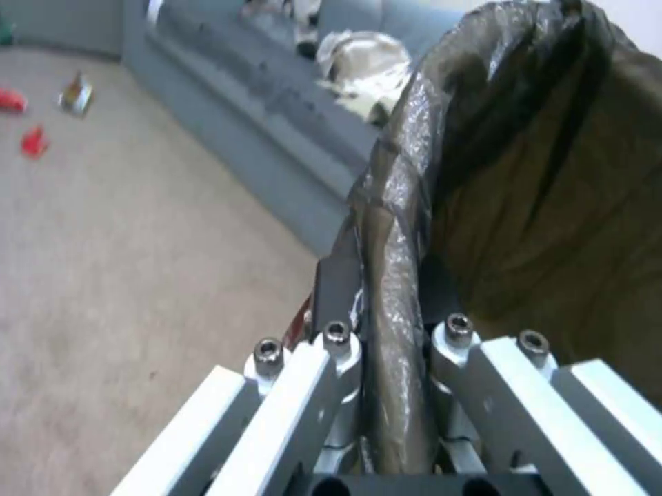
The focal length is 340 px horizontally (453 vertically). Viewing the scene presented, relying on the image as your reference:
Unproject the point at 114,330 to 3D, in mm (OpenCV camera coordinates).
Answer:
(-397, 103, 615)

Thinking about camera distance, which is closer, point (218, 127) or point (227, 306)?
point (227, 306)

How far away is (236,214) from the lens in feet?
3.426

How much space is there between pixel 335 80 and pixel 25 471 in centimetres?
124.8

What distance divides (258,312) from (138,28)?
1213 mm

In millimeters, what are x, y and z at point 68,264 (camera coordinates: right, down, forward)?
(-535, 14, 682)

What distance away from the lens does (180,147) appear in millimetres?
1215

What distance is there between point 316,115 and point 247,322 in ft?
1.513

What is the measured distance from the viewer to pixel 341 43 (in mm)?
1282

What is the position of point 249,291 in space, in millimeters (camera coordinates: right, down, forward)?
(-197, 67, 827)

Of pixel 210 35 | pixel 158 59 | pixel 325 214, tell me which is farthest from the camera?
pixel 158 59

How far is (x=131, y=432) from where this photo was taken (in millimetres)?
511

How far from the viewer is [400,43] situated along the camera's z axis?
4.431 feet

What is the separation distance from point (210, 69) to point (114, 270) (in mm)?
660

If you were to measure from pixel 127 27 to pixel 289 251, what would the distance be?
3.827ft

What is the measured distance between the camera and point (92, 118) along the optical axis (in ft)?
3.725

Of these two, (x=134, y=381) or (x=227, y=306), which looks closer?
(x=134, y=381)

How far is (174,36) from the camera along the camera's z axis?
4.036ft

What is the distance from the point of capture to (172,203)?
0.965 m

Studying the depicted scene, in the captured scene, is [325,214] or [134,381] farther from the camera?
[325,214]

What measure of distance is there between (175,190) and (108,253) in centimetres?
30.8

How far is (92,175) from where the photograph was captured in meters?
0.919

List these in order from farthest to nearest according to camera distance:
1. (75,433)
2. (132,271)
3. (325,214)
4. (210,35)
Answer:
(210,35) → (325,214) → (132,271) → (75,433)
